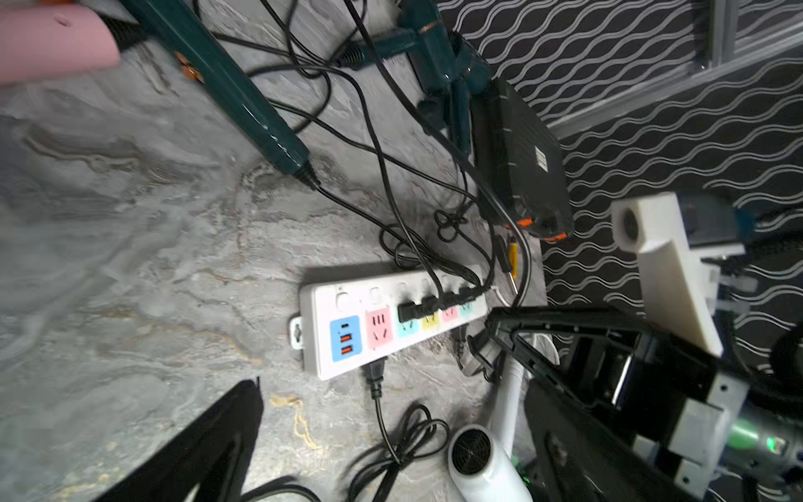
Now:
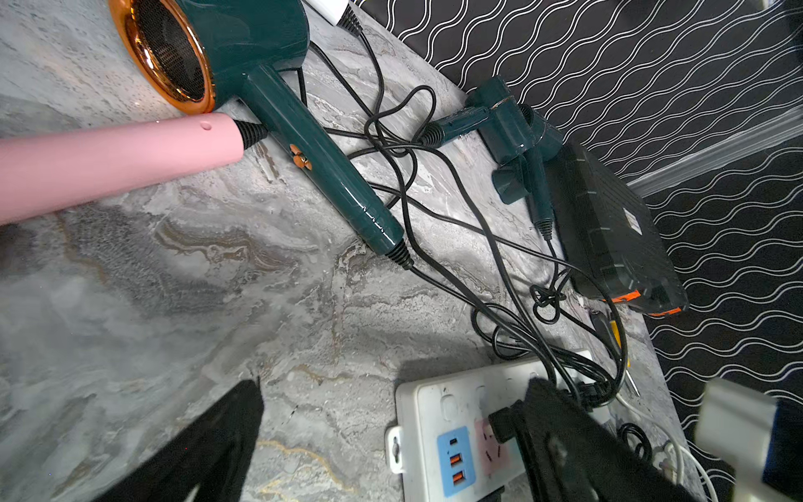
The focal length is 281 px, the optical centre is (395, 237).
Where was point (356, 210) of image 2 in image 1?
[257, 129]
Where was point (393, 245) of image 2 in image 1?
[298, 166]
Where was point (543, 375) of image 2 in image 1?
[431, 280]
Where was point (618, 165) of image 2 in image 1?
[542, 105]
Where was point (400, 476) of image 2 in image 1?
[301, 351]
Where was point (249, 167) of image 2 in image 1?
[132, 74]
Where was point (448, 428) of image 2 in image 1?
[341, 316]
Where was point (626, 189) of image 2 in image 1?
[544, 129]
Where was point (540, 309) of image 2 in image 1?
[442, 230]
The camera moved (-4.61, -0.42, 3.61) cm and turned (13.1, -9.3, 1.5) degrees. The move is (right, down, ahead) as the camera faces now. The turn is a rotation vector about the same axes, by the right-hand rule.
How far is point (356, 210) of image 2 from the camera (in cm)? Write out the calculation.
Match in image 1: (257, 129)
Lens distortion: small
With the camera's turn undone = (257, 129) rotated by (-13.1, 9.3, -1.5) degrees = (314, 205)
Disparity in x = 314 - 356 = -42 px
Pixels from centre = 314 - 395 = -81 px
Depth = (focal length * move right - pixels from centre * move ahead) / disparity = (281 * (-4.61) - (-81) * 3.61) / (-42) = (-1295.41 - (-292.41)) / (-42) = -1003 / (-42) = 23.9 cm
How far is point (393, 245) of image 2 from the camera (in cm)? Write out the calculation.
Match in image 1: (298, 166)
Lens distortion: small
With the camera's turn undone = (298, 166) rotated by (-13.1, 9.3, -1.5) degrees = (348, 235)
Disparity in x = 348 - 393 = -45 px
Pixels from centre = 348 - 395 = -47 px
Depth = (focal length * move right - pixels from centre * move ahead) / disparity = (281 * (-4.61) - (-47) * 3.61) / (-45) = (-1295.41 - (-169.67)) / (-45) = -1125.74 / (-45) = 25.0 cm
